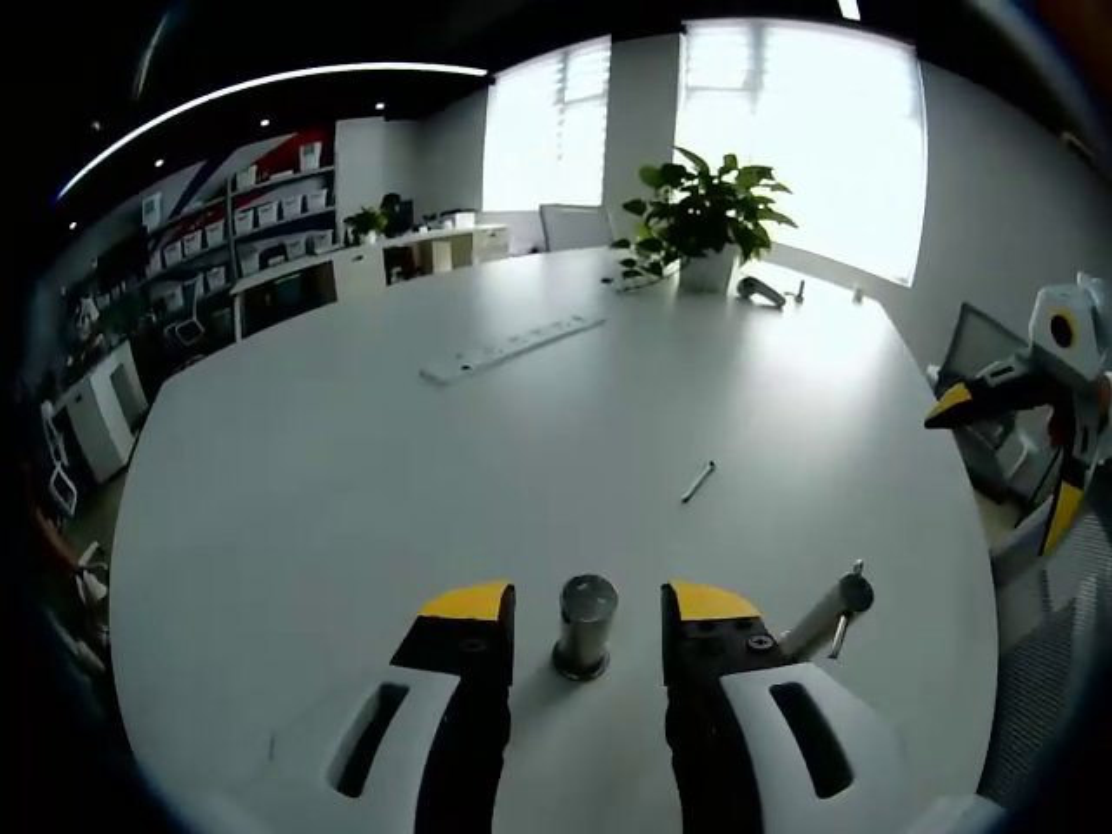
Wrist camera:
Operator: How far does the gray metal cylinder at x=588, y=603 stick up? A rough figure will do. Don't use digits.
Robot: six centimetres
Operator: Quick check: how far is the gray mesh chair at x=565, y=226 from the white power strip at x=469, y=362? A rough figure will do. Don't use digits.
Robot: one hundred forty centimetres
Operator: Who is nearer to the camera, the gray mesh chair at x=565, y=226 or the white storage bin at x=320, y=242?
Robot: the gray mesh chair
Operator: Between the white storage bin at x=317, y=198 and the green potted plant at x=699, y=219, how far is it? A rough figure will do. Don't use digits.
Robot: four hundred eighty-eight centimetres
